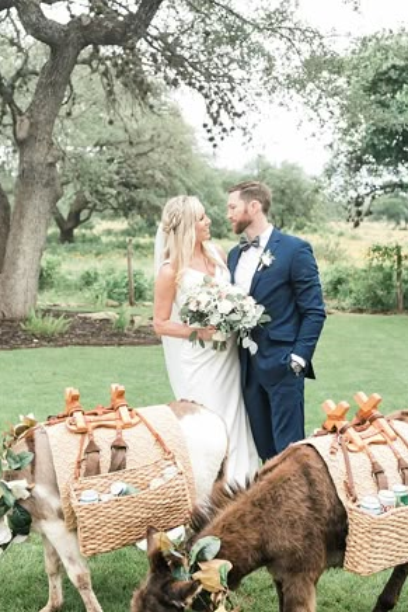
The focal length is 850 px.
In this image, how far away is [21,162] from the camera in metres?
14.7

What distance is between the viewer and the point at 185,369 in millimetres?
5209

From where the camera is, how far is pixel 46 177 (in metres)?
14.6

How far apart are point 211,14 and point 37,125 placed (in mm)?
3592

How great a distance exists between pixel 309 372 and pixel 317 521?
151 centimetres

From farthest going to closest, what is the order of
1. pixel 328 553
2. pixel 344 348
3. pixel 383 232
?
pixel 383 232
pixel 344 348
pixel 328 553

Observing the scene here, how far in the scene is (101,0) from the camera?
45.7 feet

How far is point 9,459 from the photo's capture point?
395cm

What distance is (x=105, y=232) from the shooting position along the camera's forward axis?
3779 centimetres

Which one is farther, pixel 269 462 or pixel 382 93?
pixel 382 93

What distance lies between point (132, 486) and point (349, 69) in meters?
11.9

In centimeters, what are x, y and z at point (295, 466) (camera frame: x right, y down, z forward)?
(39, 69, 375)

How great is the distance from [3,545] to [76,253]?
2792 centimetres

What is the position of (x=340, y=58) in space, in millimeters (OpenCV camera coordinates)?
(2312, -4200, 14332)

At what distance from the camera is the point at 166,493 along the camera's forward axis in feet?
13.0

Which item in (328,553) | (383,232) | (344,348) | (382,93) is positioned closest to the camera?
(328,553)

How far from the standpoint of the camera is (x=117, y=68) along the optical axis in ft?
49.8

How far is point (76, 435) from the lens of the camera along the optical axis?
4.07m

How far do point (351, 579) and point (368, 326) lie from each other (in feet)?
41.5

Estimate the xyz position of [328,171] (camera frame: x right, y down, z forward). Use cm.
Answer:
(301, -324, 2058)

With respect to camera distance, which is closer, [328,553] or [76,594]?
[328,553]

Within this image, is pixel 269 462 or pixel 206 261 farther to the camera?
pixel 206 261

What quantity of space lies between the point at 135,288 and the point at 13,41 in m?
6.29
